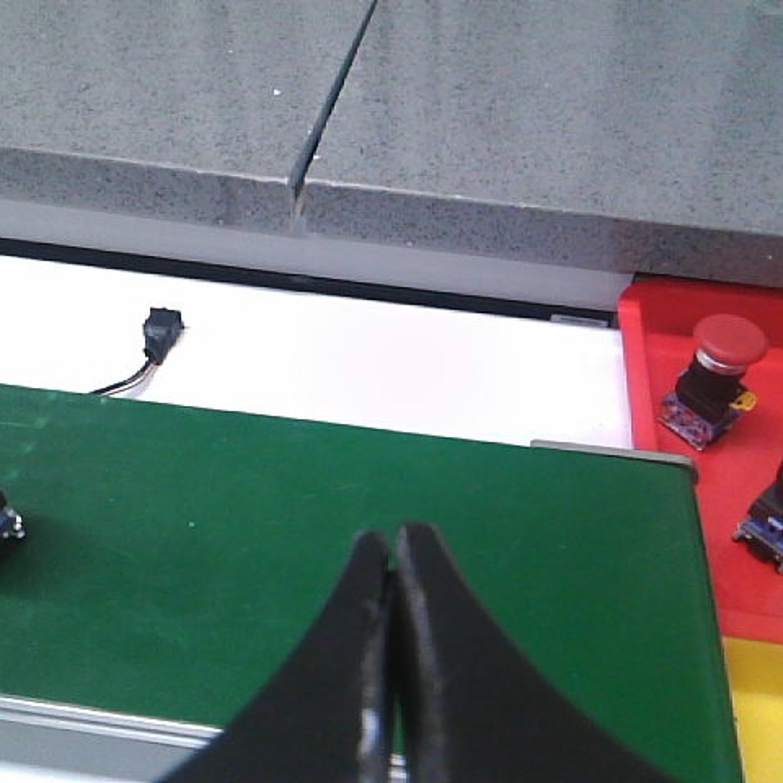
In the gripper's forward direction, the gap from the tips to the green conveyor belt measures 19 cm.
Measured against the claw, the green conveyor belt lies left.
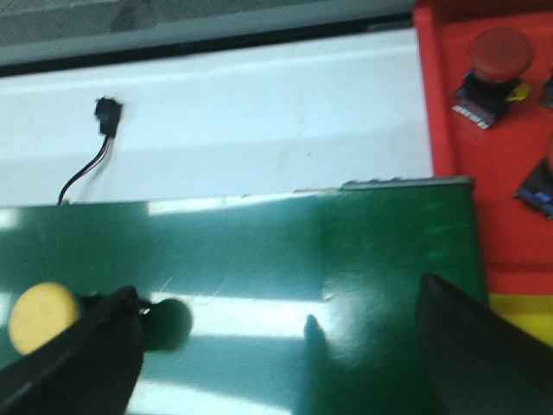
In the gripper's forward direction, the gap from the tips to the yellow button at pixel (47, 309) measures 10 cm.
Measured against the claw, the red plastic tray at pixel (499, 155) lies right.
